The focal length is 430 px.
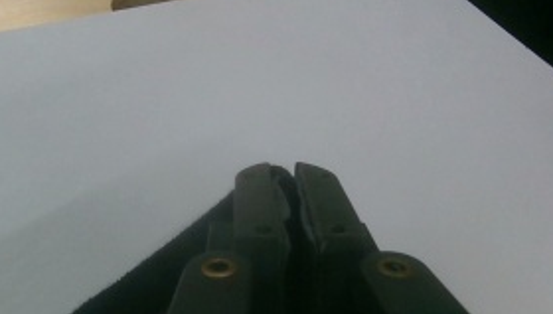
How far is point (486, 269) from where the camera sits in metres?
0.193

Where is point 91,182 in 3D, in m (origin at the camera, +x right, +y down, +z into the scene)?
(-0.068, 0.009, 0.151)

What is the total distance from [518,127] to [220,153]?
0.646 ft

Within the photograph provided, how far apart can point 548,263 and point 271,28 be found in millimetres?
185

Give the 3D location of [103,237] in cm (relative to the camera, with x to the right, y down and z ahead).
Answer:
(-5.9, 2.7, 14.0)

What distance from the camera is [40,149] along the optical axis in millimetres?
152

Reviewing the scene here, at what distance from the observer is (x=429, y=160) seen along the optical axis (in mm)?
225

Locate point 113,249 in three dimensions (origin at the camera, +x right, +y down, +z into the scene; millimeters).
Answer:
(-55, 31, 139)

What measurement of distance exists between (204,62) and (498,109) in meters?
0.188

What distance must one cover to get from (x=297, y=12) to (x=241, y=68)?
0.074 metres

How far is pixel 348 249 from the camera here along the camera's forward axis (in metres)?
0.078

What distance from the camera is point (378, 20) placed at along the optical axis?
29.9 cm

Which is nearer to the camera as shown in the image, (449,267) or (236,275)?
(236,275)

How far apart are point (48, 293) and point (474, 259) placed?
172 mm

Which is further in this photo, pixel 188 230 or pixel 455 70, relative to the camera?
pixel 455 70

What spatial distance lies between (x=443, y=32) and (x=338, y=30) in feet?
0.306

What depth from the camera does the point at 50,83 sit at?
171 mm

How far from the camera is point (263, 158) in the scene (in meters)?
0.187

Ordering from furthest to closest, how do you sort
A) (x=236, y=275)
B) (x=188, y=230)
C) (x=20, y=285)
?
(x=188, y=230), (x=20, y=285), (x=236, y=275)

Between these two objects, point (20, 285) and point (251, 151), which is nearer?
point (20, 285)

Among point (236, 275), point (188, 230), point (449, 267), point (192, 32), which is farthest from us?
point (192, 32)

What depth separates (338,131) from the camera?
215 mm

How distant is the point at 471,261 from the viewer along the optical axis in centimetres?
19.2
